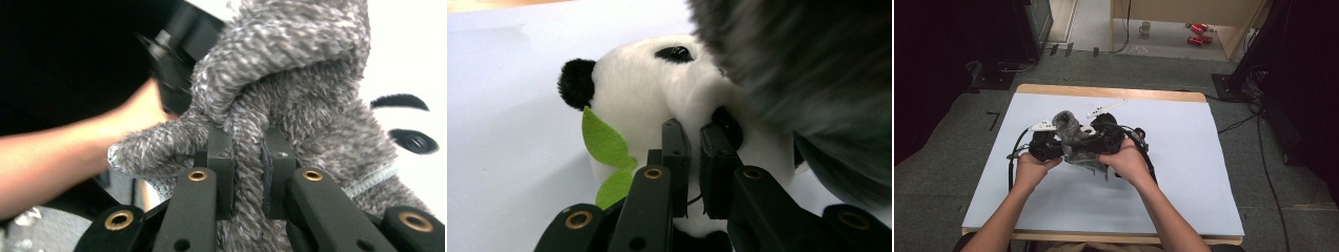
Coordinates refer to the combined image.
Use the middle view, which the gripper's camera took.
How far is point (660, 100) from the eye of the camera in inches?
4.24

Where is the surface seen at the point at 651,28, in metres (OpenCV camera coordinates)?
(-0.026, -0.147, 0.342)

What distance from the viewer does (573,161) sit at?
0.19 metres

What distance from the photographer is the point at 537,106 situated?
0.21 meters

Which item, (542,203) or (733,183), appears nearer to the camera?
(733,183)

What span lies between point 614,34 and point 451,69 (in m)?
0.17

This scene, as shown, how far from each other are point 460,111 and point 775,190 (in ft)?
0.77

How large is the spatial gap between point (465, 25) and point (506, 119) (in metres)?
0.13

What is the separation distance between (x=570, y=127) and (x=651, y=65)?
5.03 inches

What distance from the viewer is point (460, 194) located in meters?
0.15

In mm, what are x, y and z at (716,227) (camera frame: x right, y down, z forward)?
(21, 46, 104)

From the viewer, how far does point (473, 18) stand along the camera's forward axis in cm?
24.7

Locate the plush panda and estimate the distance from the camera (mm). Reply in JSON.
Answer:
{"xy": [656, 100], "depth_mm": 108}

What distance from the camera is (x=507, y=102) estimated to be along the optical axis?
201 mm

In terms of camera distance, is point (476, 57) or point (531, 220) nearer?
point (531, 220)

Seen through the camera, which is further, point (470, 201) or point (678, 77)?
point (470, 201)

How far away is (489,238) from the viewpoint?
0.472ft

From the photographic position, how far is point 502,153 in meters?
0.18
